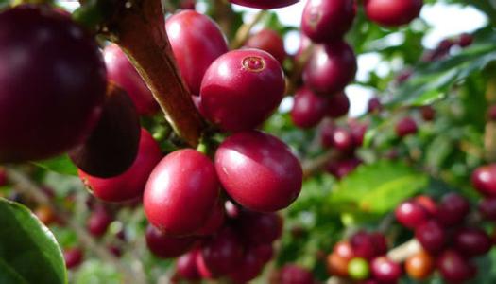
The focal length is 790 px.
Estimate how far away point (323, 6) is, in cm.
18.5
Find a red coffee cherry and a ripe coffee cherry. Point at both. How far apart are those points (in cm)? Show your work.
Red coffee cherry: at (259, 171), depth ≈ 13.7 cm
Ripe coffee cherry: at (111, 137), depth ≈ 11.9 cm
Difference in the image plane ≈ 2.3 cm
Depth difference = 13.7 - 11.9 = 1.8 cm
Distance = sqrt(difference in the image plane^2 + depth difference^2) = sqrt(2.3^2 + 1.8^2) = 2.9 cm
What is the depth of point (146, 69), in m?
0.13
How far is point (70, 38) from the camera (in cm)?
9.9
